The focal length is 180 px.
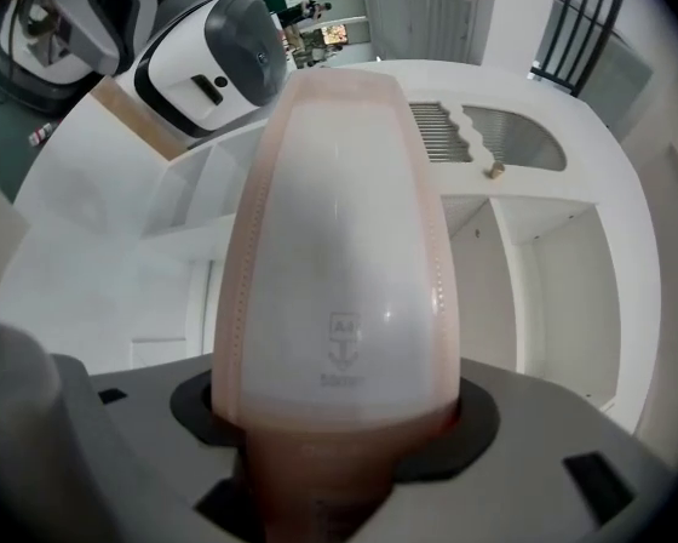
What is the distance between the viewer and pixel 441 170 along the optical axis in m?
0.218

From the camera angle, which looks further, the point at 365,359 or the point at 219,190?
the point at 219,190

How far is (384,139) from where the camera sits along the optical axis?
93 mm

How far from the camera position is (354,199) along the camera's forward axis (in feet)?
0.277

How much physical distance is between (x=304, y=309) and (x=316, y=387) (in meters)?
0.031

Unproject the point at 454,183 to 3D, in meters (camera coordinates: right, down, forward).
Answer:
(0.158, -0.117, 0.210)

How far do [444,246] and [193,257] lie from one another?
0.636 m

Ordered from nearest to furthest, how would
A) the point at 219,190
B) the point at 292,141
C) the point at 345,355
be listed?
the point at 345,355 < the point at 292,141 < the point at 219,190

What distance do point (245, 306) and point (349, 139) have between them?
104 mm

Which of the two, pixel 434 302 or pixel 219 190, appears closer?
pixel 434 302

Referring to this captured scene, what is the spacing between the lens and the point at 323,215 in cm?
8.2

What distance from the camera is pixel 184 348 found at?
49.1 centimetres

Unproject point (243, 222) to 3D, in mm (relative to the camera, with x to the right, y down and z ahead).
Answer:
(-45, -23, 79)

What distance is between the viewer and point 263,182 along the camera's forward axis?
0.084m

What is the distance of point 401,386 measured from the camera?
66 mm

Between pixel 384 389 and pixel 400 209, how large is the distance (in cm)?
8.1

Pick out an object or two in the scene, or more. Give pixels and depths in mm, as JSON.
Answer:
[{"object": "pack", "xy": [342, 256], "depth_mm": 78}]

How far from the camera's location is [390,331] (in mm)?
72
